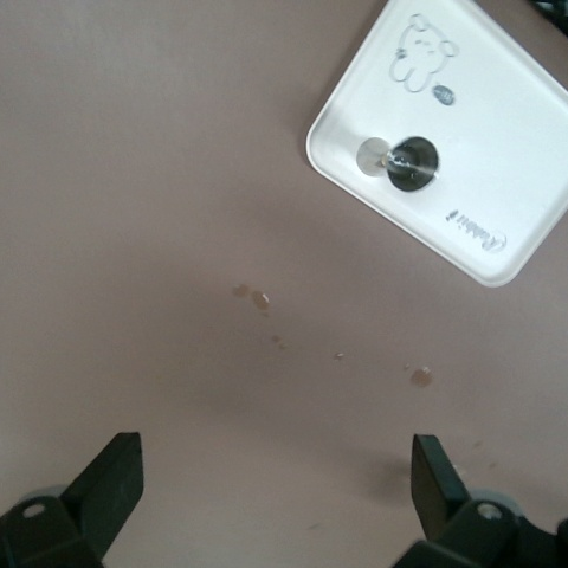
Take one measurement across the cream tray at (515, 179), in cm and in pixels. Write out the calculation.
Physical size ≈ 22.2 cm
Opposite edges: (397, 225), (520, 47)
Size in the image = √((520 − 397)² + (225 − 47)²) = 216 px
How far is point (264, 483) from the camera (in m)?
0.62
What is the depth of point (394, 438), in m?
0.63
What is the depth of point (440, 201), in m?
0.53
